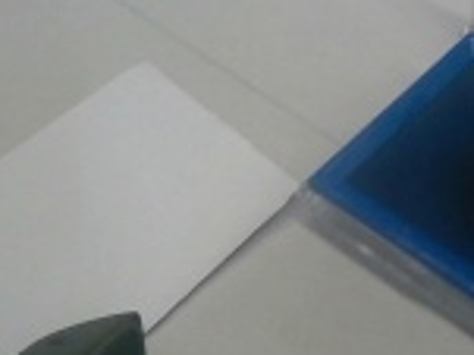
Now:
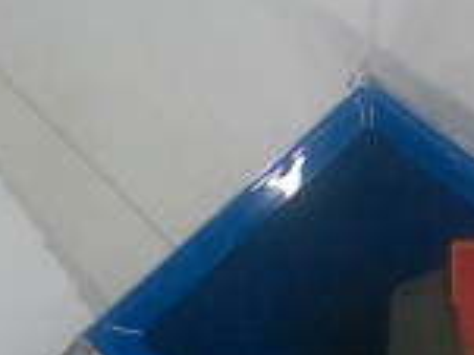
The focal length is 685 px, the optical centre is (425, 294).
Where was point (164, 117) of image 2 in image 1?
[322, 71]
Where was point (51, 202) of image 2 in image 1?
[251, 126]
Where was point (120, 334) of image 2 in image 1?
[330, 179]
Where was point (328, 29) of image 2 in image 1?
[429, 12]
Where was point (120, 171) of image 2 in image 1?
[297, 105]
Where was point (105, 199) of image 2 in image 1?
[289, 122]
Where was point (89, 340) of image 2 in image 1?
[310, 185]
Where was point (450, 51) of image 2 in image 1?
out of view
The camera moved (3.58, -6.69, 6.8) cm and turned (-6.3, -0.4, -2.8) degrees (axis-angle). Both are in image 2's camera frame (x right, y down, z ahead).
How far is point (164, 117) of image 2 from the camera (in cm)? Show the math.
Same point in image 1: (322, 71)
Lens distortion: small
Without the rotation = (322, 71) rotated by (6.3, 0.4, 2.8) degrees = (336, -20)
Parallax in x = 336 − 164 = 172 px
Pixels from centre = 336 − 425 = -89 px
Depth = (focal length × move right − pixels from centre × move ahead) ÷ parallax = (685 × 3.58 − (-89) × 6.8) ÷ 172 = (2452.3 − (-605.2)) ÷ 172 = 3057.5 ÷ 172 = 17.8 cm
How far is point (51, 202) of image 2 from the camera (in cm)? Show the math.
Same point in image 1: (251, 126)
Lens distortion: small
Without the rotation = (251, 126) rotated by (6.3, 0.4, 2.8) degrees = (261, 35)
Parallax in x = 261 − 51 = 210 px
Pixels from centre = 261 − 425 = -164 px
Depth = (focal length × move right − pixels from centre × move ahead) ÷ parallax = (685 × 3.58 − (-164) × 6.8) ÷ 210 = (2452.3 − (-1115.2)) ÷ 210 = 3567.5 ÷ 210 = 17.0 cm
